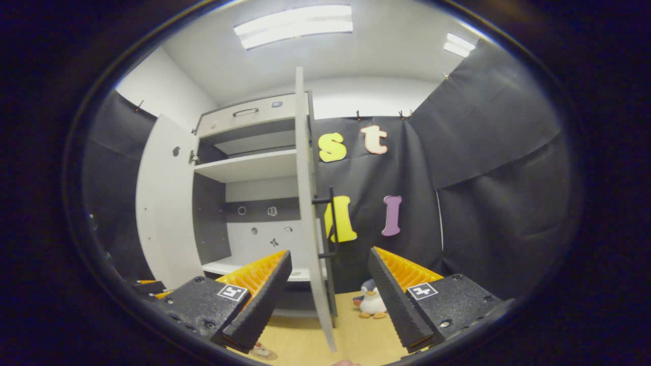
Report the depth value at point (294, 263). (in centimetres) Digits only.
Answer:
70.1
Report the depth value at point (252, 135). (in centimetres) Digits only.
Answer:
59.9
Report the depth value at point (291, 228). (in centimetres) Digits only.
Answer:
73.9
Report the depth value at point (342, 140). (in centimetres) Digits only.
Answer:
111.0
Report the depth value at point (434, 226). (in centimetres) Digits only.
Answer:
93.3
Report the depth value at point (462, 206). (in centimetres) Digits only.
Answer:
74.4
